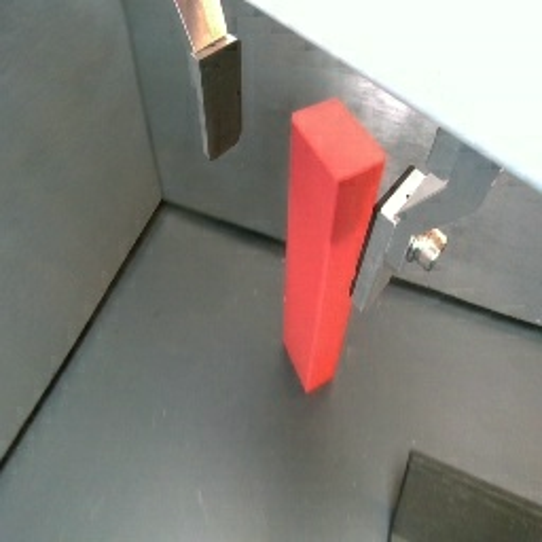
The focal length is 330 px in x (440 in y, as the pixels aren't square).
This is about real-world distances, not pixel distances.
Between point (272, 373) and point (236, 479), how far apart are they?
2.47 inches

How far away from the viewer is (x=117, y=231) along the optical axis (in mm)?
302

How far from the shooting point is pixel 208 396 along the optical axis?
247 millimetres

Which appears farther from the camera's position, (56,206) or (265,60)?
(265,60)

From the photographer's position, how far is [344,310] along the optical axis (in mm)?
197

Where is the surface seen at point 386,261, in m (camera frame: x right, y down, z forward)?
(0.043, -0.003, 0.116)

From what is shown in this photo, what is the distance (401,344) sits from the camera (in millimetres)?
266

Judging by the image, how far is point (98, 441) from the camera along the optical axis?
0.232 meters

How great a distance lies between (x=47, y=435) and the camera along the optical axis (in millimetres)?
234

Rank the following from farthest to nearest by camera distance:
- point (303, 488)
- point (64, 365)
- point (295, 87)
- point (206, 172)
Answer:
point (206, 172)
point (295, 87)
point (64, 365)
point (303, 488)

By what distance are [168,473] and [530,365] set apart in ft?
0.912

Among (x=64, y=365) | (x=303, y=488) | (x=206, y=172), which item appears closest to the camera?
(x=303, y=488)

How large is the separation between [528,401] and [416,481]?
0.121 meters

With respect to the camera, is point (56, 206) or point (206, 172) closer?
point (56, 206)

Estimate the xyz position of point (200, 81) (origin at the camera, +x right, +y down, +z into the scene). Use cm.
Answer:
(-2.4, -5.4, 12.3)

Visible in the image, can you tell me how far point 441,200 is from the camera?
0.095m

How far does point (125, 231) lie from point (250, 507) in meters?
0.210

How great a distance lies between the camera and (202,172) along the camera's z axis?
1.078ft

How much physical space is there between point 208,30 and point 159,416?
196mm

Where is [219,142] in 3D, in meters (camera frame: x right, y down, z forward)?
(-0.019, -0.041, 0.139)

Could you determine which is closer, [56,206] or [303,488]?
[303,488]

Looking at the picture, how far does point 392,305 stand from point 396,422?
77 millimetres

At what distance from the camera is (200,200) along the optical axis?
0.333 metres
